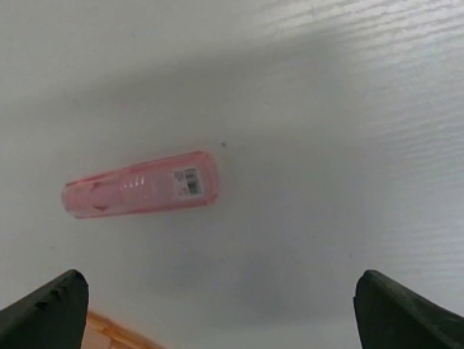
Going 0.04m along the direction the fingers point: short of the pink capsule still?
yes
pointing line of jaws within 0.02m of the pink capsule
no
